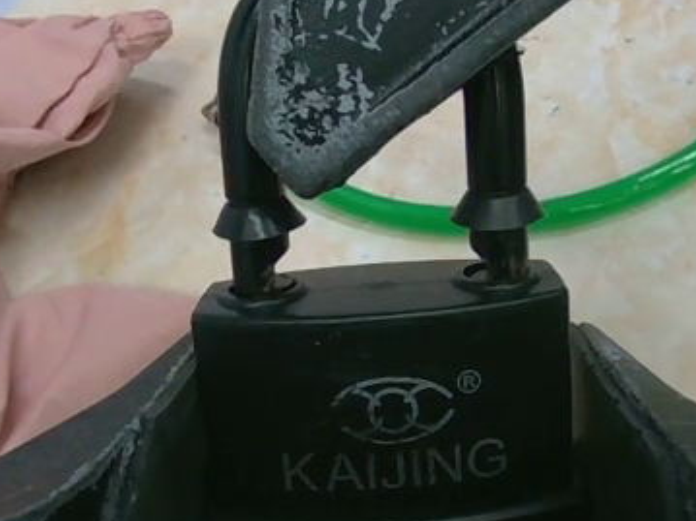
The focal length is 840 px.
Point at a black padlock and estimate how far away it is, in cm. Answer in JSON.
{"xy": [396, 508], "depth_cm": 11.5}
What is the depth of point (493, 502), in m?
0.117
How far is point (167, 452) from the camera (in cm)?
9.8
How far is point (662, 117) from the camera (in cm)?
36.5
